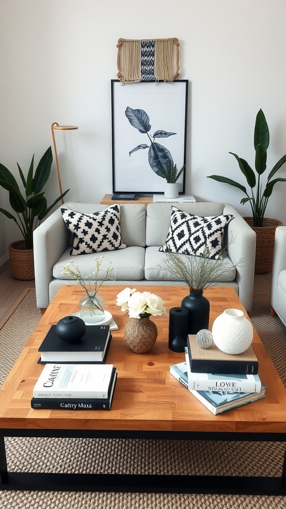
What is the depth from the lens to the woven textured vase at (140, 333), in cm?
186.9
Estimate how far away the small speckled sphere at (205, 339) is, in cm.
171.3
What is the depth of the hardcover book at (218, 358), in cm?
163.6
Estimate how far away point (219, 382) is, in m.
1.576
